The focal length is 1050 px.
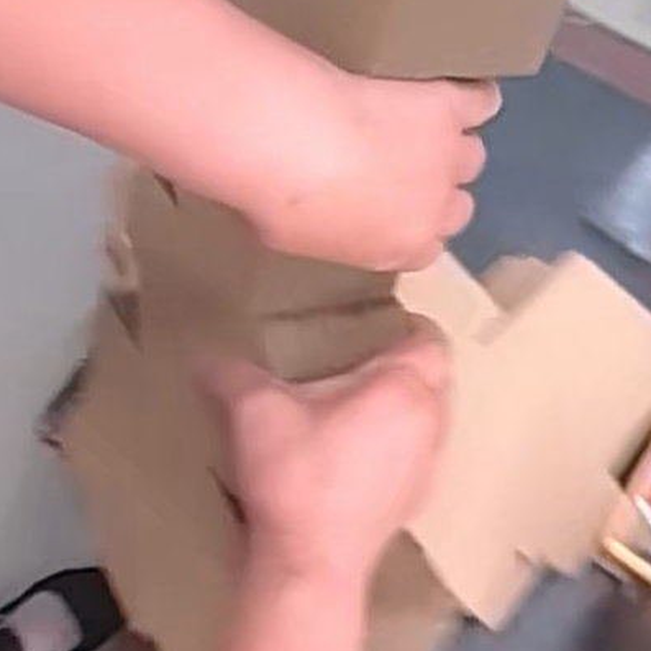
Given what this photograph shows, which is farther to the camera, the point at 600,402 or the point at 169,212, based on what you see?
the point at 600,402

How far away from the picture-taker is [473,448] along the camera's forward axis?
81.7cm

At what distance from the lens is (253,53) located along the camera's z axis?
0.335 m

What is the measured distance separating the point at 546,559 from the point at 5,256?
88.6 centimetres

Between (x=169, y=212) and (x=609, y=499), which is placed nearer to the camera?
(x=169, y=212)

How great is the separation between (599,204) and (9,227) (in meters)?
0.810

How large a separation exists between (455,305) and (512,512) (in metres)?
0.162

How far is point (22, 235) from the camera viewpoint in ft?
4.601

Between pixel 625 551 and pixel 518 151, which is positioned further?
pixel 518 151

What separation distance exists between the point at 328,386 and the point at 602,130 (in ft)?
2.094

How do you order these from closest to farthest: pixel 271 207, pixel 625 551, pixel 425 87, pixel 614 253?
pixel 271 207 < pixel 425 87 < pixel 625 551 < pixel 614 253

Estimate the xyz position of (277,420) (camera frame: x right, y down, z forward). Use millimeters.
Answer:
(-20, 38, 435)

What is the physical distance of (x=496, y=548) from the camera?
0.796m

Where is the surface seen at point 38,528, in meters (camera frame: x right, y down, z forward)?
(-0.376, 0.264, 1.399)

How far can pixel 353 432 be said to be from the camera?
430mm

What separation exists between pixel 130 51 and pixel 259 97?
44 millimetres

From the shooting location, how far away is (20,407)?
4.657ft

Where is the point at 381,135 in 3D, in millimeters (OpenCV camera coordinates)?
(20, -67, 369)

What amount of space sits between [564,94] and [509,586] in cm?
49.6

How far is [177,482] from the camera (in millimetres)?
587

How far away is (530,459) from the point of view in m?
0.807

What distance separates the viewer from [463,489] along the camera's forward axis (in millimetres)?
811

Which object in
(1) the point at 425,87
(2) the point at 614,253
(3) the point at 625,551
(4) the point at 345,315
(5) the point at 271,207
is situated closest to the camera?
(5) the point at 271,207
